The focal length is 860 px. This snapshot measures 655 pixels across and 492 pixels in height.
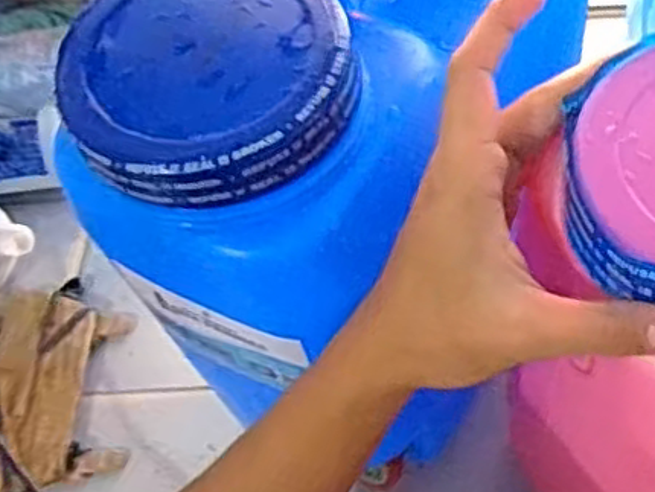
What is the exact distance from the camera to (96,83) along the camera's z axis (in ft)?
1.200

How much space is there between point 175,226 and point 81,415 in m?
0.445

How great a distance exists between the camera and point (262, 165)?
1.104ft

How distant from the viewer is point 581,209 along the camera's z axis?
300mm

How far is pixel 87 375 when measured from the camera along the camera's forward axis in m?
0.819

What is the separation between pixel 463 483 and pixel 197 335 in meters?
0.316

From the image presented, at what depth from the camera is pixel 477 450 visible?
0.699 meters

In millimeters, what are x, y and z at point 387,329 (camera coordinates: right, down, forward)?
(23, 32, 331)

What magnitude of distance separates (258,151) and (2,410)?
55.5 cm

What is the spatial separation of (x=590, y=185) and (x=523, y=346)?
6.2 centimetres

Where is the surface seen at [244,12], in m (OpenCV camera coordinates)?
(-0.032, -0.096, 0.369)

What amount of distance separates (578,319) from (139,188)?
172 millimetres

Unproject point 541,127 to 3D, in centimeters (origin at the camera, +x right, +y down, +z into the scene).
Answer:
(8.5, -4.8, 33.6)

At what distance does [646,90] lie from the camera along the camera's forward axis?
0.310 m

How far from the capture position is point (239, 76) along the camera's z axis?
353mm

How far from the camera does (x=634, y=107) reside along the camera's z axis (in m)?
0.307

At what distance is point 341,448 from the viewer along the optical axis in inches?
14.01

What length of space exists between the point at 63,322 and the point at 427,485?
0.366m
